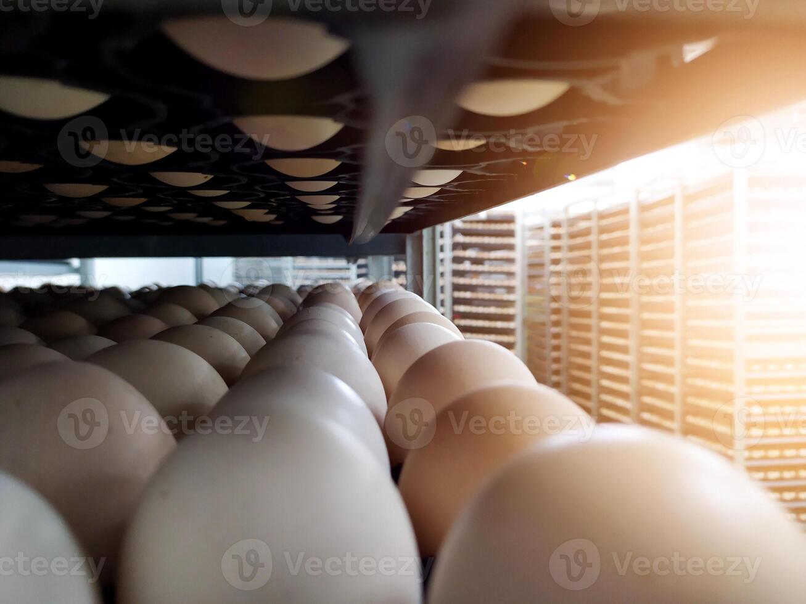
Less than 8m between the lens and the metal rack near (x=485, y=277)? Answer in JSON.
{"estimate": true}
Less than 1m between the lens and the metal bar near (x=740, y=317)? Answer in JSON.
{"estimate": false}
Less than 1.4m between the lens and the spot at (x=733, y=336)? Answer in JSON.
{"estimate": false}
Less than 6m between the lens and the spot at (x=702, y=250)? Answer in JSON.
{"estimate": true}
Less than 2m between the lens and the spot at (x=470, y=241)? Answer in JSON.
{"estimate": false}
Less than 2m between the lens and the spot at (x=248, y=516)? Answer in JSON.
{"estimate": true}
